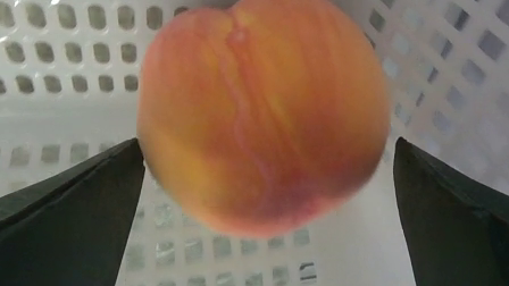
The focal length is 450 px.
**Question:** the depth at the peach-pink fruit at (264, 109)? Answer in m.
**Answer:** around 0.113 m

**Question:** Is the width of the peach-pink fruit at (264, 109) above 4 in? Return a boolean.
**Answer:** false

